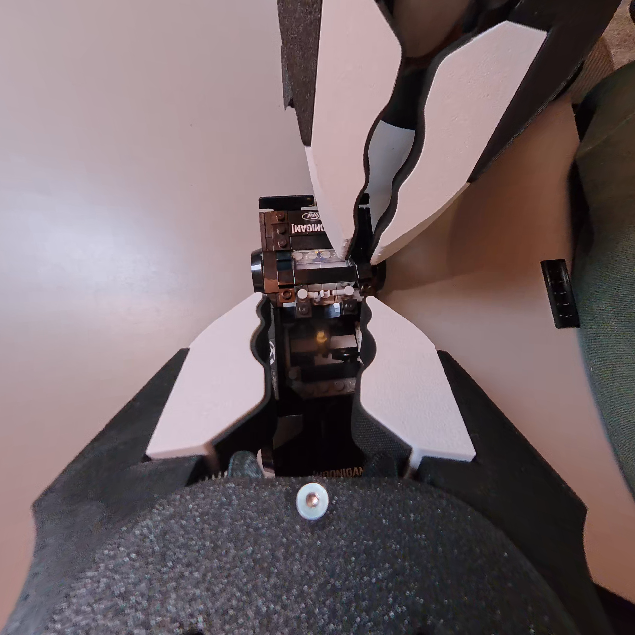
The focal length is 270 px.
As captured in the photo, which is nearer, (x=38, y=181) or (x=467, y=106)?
(x=467, y=106)

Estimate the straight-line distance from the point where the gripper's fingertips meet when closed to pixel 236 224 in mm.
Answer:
82

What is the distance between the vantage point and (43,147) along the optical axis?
0.573 ft

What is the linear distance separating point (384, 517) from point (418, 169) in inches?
4.34

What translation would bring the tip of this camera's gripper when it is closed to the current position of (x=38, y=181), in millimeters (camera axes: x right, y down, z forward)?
(-177, -78, 27)

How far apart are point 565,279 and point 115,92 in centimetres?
34.1

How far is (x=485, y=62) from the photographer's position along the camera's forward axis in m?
0.081

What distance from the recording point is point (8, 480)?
144 millimetres

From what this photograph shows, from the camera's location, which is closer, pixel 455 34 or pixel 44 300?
pixel 455 34

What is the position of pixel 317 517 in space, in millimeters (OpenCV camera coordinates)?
(0, 36, 48)

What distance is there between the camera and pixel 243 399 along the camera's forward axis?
7.3 cm

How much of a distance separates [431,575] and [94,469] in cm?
6.7

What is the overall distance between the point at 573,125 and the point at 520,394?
21.9 centimetres

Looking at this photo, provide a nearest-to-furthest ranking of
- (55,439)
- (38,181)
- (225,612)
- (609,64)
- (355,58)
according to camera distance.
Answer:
1. (225,612)
2. (355,58)
3. (55,439)
4. (38,181)
5. (609,64)

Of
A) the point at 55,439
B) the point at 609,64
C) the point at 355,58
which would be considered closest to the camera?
the point at 355,58

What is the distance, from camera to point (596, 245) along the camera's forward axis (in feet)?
0.547

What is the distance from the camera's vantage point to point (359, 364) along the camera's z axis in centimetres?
14.5

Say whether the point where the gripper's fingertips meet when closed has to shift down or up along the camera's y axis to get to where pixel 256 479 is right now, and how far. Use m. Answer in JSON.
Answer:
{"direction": "down", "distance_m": 0.041}

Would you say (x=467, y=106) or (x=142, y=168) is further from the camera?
(x=142, y=168)

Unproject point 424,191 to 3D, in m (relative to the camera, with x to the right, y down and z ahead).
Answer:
(0.043, -0.051, 0.107)

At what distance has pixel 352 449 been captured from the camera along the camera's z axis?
5.37 inches

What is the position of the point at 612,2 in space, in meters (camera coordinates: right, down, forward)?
(0.079, -0.084, 0.071)

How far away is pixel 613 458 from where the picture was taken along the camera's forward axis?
0.173 m

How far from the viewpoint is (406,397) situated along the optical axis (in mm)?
75

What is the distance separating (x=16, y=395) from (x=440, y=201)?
9.53 inches

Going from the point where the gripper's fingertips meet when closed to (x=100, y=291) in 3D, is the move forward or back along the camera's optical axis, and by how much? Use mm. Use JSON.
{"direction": "forward", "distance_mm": 20}

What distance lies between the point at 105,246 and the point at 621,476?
0.361 m
